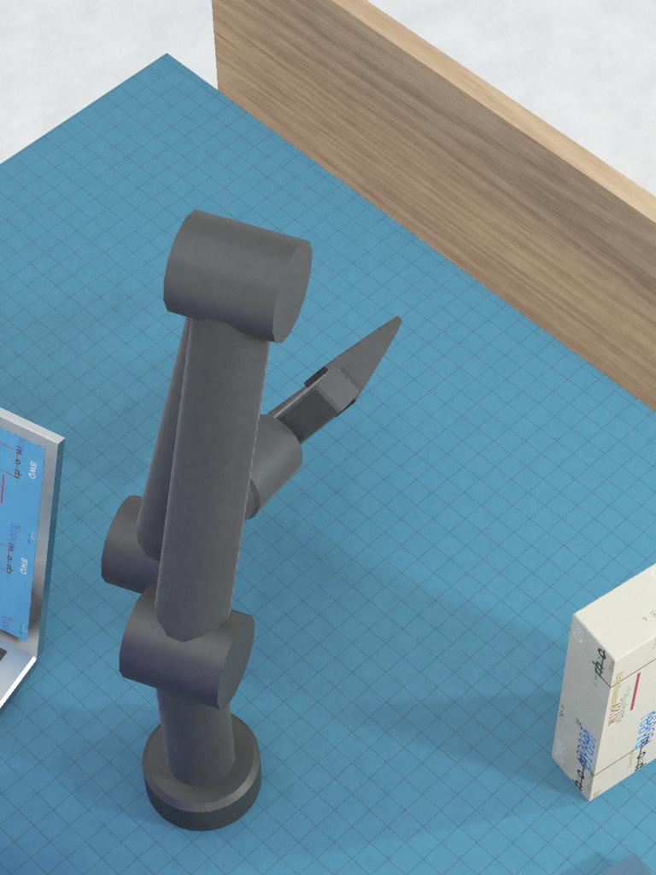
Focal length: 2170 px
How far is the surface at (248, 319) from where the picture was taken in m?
1.16 m

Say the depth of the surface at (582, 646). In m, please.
1.31 m

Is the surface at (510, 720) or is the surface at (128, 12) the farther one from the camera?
the surface at (128, 12)

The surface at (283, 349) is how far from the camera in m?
1.66 m

